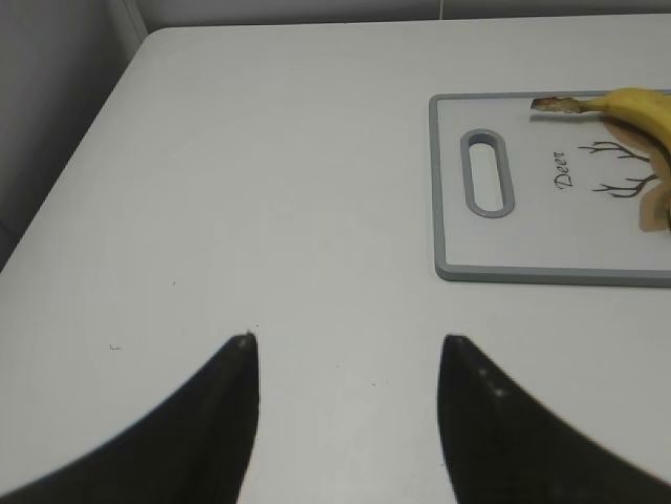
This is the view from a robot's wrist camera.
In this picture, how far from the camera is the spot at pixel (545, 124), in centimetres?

Approximately 49.5 cm.

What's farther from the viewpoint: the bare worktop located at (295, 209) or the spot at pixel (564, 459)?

the bare worktop located at (295, 209)

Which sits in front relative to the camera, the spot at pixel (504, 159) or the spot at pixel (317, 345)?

The spot at pixel (317, 345) is the nearer one.

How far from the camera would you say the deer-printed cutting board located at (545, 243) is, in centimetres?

40.6 cm from the camera.

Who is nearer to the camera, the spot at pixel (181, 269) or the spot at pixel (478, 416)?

The spot at pixel (478, 416) is closest.

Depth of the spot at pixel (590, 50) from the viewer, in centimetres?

Approximately 56.8 cm.

